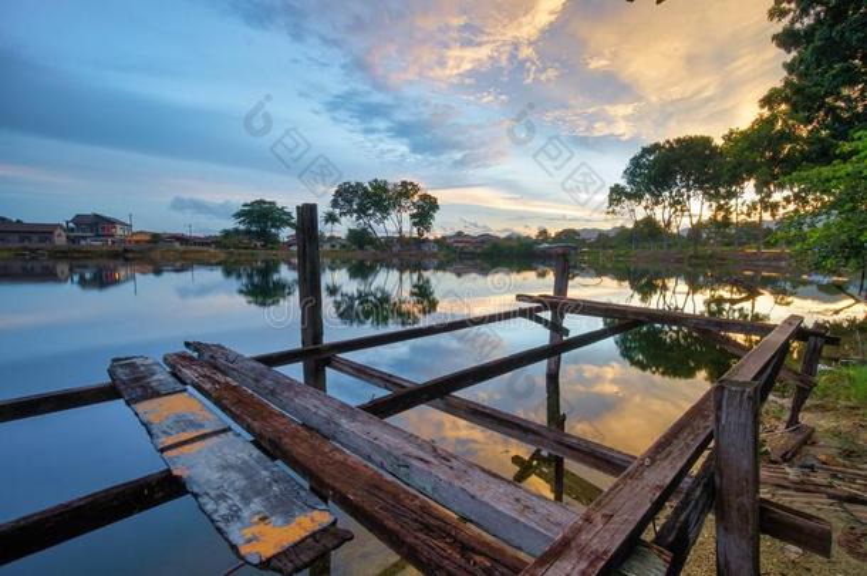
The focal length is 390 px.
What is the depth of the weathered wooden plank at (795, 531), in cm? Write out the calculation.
Endpoints: (759, 513), (832, 541)
Actual span ≈ 36.0 cm
Span in the image = √((832 − 759)² + (541 − 513)²) = 78 px
Distance from the camera = focal length × actual span / span in the image = 390 × 36.0 / 78 = 180.0 cm
